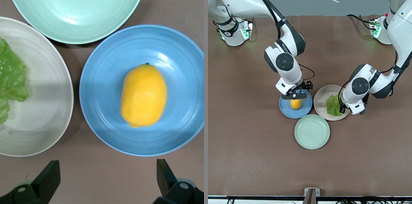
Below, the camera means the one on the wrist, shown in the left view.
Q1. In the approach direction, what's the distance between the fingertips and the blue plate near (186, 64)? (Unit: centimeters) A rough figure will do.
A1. About 9 cm.

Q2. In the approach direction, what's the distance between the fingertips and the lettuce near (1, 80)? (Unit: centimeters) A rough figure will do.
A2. About 10 cm.

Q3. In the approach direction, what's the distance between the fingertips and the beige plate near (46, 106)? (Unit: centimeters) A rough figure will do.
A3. About 13 cm.

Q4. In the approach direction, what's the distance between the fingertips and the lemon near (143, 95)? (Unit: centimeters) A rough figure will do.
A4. About 5 cm.

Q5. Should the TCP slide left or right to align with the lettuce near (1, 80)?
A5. Left, that's it.

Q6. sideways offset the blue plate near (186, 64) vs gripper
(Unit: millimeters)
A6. 109 mm to the right, more or less.

